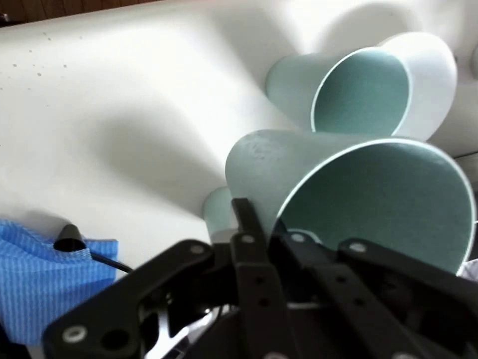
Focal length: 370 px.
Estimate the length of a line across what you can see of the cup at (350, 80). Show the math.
Actual size ~ 21.4 cm
Opposite edges: (268, 73), (455, 89)
Size in the image = sqrt((455 - 268)**2 + (89 - 73)**2) = 188 px
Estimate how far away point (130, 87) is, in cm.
37.4
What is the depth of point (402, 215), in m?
0.179
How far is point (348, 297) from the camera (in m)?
0.090
